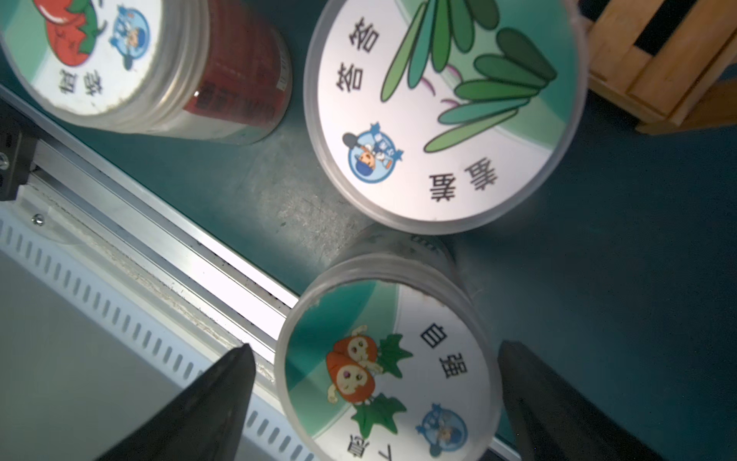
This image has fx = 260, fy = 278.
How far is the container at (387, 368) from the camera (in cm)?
8.8
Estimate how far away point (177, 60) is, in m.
0.10
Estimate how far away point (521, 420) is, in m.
0.08
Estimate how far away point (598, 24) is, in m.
0.13
